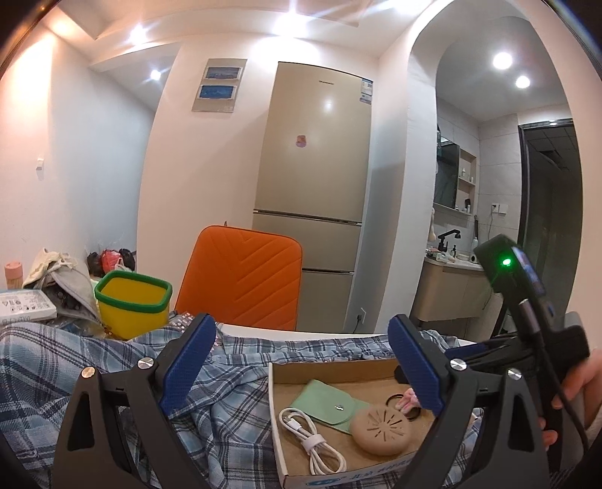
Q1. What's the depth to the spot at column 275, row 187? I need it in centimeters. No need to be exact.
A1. about 102 cm

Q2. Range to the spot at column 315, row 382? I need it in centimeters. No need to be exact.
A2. about 30 cm

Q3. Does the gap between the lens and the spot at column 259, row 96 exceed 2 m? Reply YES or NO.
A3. NO

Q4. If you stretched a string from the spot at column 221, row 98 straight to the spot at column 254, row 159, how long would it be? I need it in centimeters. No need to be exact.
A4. about 56 cm

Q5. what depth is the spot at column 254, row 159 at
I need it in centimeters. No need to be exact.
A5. about 146 cm

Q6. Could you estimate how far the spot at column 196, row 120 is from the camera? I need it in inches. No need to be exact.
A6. about 53 in

